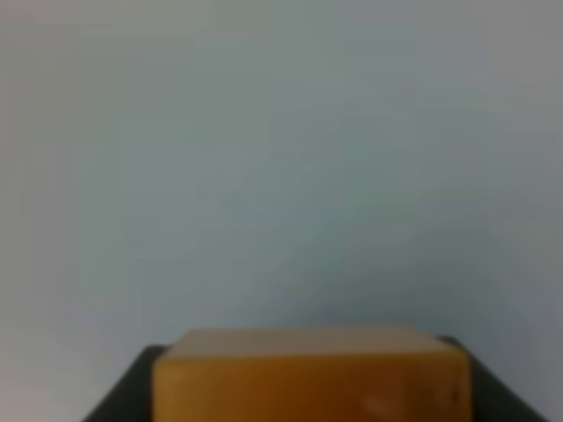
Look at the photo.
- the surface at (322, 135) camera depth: 29.5 cm.
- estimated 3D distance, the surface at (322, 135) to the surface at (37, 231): 12.3 cm.
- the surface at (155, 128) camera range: 28.6 cm.
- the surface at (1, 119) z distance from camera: 27.8 cm.
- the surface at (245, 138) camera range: 29.0 cm.
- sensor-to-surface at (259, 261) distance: 28.0 cm.
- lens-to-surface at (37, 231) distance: 27.0 cm.
